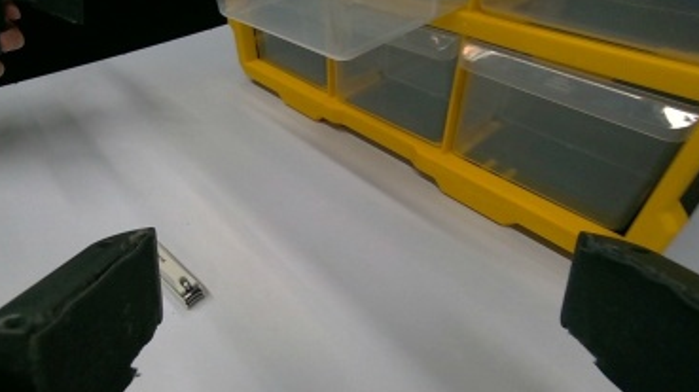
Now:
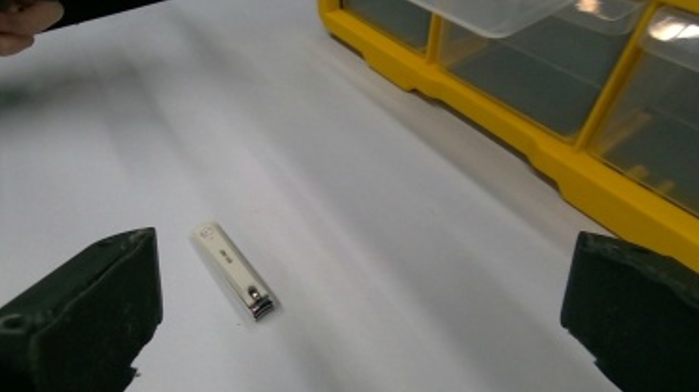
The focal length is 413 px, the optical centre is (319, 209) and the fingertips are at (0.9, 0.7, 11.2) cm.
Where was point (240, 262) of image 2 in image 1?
[173, 261]
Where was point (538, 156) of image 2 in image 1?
[418, 159]
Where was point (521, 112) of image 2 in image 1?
[403, 127]
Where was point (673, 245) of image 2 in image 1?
[528, 219]
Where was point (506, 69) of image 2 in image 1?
[388, 95]
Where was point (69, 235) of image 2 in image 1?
[13, 261]
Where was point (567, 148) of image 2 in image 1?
[437, 150]
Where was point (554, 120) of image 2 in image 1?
[428, 131]
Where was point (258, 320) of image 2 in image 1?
[190, 307]
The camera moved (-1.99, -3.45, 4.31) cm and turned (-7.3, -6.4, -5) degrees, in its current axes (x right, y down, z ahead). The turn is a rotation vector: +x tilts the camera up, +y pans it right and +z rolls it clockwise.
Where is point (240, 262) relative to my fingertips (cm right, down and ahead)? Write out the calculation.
Match in image 1: (173, 261)
Lens distortion: small
With the camera's turn undone = (173, 261) rotated by (7.3, 6.4, 5) degrees = (222, 197)
Disparity in y = 197 - 262 = -65 px
Pixels from centre = 197 - 209 = -12 px
Depth = (focal length * move down - pixels from centre * move ahead) / disparity = (413 * (-3.45) - (-12) * 4.31) / (-65) = (-1424.85 - (-51.72)) / (-65) = -1373.13 / (-65) = 21.1 cm
Right of the camera = (x - centre x) * depth / focal length = (240 - 319) * 21.1 / 413 = -4.0 cm
Down from the camera = (y - centre y) * depth / focal length = (262 - 209) * 21.1 / 413 = 2.7 cm
From the fingertips = (right, down, depth) - fingertips = (-4.0, 2.7, 21.1) - (0.9, 0.7, 11.2) = (-4.9, 2.0, 9.9) cm
Would the fingertips close on that exact spot? no
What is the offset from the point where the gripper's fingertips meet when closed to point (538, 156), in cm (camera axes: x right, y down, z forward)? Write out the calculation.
Match in image 1: (418, 159)
Lens distortion: small
With the camera's turn undone = (418, 159) rotated by (7.3, 6.4, 5) degrees = (478, 113)
Disparity in x = 478 - 538 = -60 px
Pixels from centre = 478 - 319 = 159 px
Depth = (focal length * move right - pixels from centre * move ahead) / disparity = (413 * (-1.99) - 159 * 4.31) / (-60) = (-821.87 - 685.29) / (-60) = -1507.16 / (-60) = 25.1 cm
Right of the camera: about 13.4 cm
Down from the camera: about -3.3 cm
From the fingertips = (right, down, depth) - fingertips = (13.4, -3.3, 25.1) - (0.9, 0.7, 11.2) = (12.5, -4.0, 13.9) cm
Would the fingertips close on that exact spot? no
